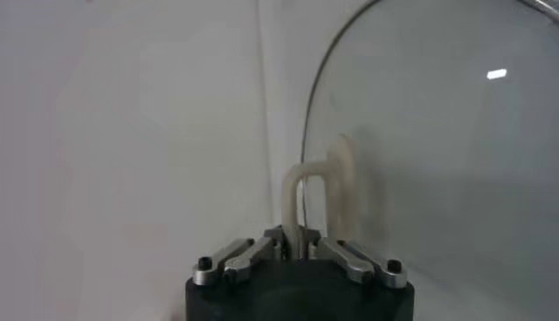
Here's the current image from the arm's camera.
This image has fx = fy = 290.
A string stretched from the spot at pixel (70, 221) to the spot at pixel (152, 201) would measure 12.2 cm.
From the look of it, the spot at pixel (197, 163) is 48.6 cm from the camera.
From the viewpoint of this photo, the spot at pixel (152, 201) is 47.1 cm away.
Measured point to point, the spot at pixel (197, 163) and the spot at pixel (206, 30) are 21.9 cm apart.
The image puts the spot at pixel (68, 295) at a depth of 44.8 cm.
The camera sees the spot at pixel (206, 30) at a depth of 46.9 cm.
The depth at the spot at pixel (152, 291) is 48.1 cm.
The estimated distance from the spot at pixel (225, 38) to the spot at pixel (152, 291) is 44.2 cm.
